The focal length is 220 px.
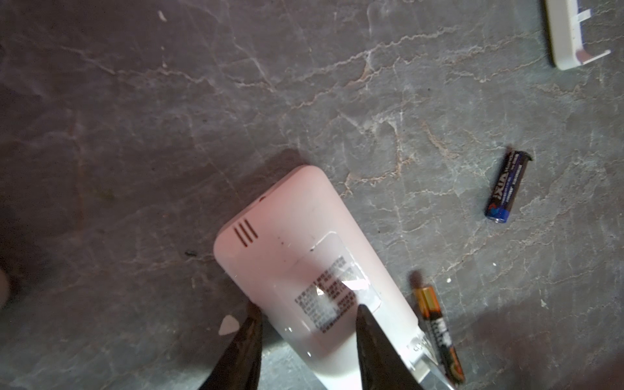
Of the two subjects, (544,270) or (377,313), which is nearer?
(377,313)

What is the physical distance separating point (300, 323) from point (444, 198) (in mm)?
103

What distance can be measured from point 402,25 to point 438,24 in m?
0.024

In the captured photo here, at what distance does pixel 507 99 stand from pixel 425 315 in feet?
0.440

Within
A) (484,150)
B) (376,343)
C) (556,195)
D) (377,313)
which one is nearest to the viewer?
(376,343)

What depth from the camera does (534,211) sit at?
0.152m

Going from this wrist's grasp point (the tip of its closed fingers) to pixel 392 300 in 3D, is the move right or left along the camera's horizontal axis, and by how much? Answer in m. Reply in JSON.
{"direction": "right", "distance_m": 0.040}

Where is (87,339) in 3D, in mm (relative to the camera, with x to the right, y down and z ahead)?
(-86, 53, 85)

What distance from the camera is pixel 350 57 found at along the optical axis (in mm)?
107

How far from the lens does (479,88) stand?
0.131 meters

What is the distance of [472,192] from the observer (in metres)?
0.135

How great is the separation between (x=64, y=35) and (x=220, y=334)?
12.2 centimetres

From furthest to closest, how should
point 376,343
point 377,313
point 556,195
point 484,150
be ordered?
point 556,195 > point 484,150 > point 377,313 > point 376,343

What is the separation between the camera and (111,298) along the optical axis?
0.282ft

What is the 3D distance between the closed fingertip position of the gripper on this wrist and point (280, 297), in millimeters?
17

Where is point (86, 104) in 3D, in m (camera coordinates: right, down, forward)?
(-0.081, -0.030, 0.080)

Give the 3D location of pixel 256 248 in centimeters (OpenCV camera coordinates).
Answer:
(-2.0, 2.0, 8.4)

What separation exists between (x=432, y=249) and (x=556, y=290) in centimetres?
12.6

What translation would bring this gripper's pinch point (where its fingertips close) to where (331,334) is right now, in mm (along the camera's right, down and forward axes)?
(10, 6, 1)

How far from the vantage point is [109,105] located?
3.21 inches

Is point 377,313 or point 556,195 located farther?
point 556,195

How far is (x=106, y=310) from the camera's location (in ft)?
0.281

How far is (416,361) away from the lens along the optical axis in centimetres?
10.9

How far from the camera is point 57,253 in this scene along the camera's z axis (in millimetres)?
80

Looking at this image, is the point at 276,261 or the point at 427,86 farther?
the point at 427,86

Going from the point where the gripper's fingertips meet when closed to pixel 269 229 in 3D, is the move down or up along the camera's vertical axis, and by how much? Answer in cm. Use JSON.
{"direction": "up", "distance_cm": 3.8}

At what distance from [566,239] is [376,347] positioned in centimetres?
19.6
